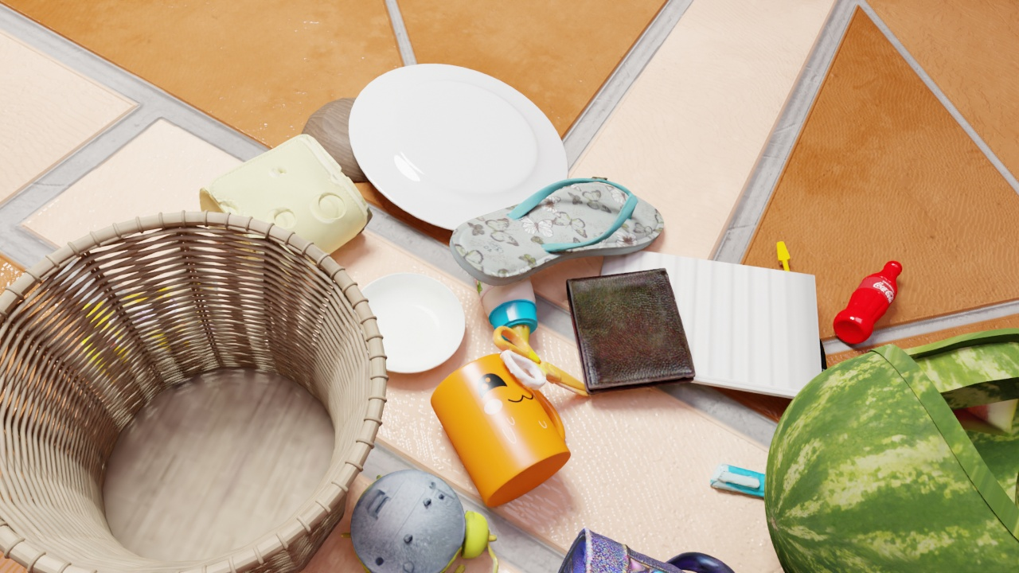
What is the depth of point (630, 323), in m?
0.659
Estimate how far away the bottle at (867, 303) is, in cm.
75.3
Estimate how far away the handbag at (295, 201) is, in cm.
67.9
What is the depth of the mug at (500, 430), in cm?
60.2
